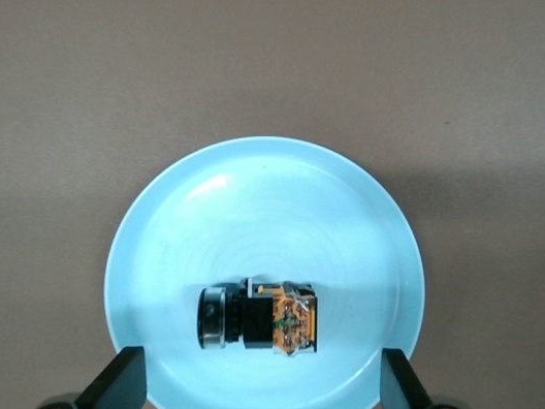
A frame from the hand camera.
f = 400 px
Question: what move, relative to the hand itself, reaches the light blue plate near (262, 209)
[inches] Just the number. Positive means right and up and forward.
Answer: [-0.2, 2.4, 3.1]

